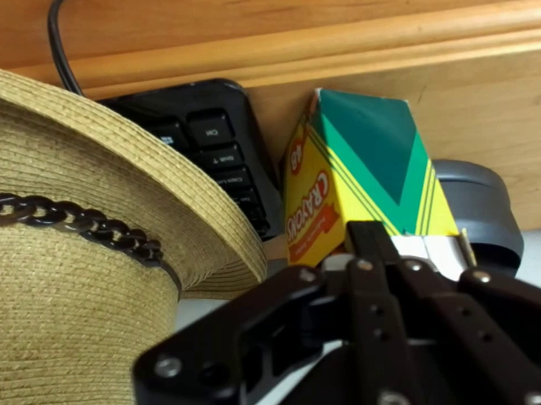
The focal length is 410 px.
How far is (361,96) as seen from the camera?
0.720ft

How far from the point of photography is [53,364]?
195mm

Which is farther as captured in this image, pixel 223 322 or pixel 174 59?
pixel 174 59

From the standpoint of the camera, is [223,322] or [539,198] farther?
[539,198]

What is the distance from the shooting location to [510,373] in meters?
0.073

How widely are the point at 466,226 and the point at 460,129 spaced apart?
0.204 feet

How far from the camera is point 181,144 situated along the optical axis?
0.217 meters

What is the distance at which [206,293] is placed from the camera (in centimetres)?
40.1

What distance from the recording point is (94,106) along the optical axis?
18.5 centimetres

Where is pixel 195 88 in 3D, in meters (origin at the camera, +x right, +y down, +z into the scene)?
(-0.035, -0.054, 0.197)

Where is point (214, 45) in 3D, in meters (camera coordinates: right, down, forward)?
(-0.028, -0.080, 0.211)

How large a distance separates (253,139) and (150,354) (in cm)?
15.0

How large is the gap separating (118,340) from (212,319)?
14.6cm

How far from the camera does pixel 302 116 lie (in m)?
0.230

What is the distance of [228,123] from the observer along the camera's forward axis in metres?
0.209

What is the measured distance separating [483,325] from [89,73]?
0.203m

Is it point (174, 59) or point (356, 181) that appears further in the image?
point (174, 59)

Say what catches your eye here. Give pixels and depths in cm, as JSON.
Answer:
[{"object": "black plastic keyboard", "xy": [222, 148], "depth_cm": 22.2}, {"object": "yellow-and-green cardboard crayon box", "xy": [360, 168], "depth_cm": 18.8}]
